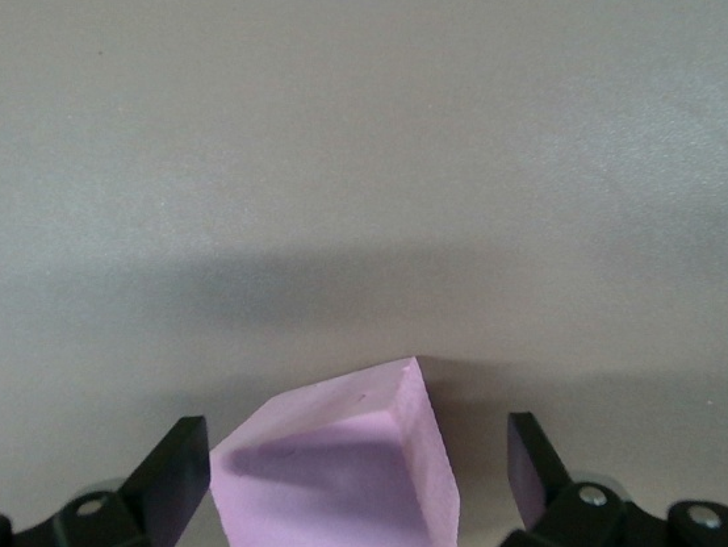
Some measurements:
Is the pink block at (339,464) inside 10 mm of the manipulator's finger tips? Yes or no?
no
